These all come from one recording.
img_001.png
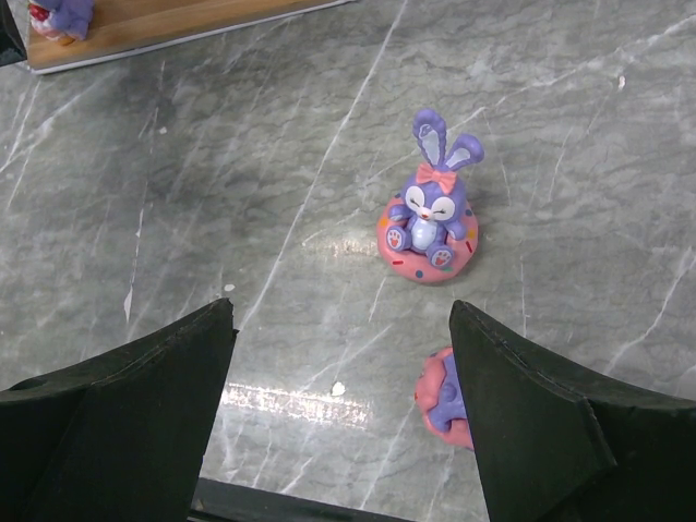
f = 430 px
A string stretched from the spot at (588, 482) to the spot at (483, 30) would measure 299 mm.
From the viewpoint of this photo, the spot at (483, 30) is 286 mm away.
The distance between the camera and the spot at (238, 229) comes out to 316 mm.
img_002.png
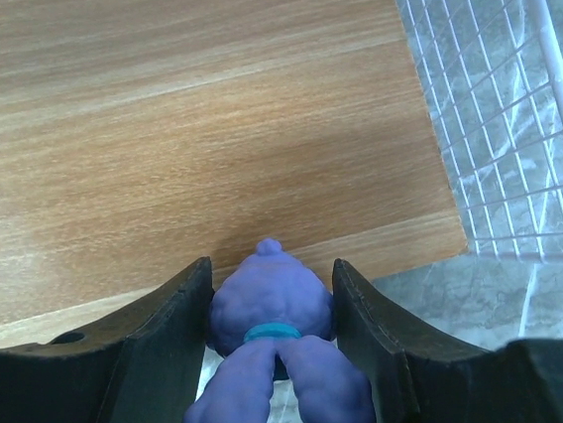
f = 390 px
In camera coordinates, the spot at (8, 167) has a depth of 156 mm.
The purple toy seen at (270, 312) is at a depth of 110 mm.
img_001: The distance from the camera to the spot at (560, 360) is 92 mm.
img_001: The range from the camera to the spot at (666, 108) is 251 mm.
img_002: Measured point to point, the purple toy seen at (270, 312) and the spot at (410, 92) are 112 mm apart.
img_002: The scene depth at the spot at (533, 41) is 183 mm.
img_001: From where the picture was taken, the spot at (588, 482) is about 62 mm away.
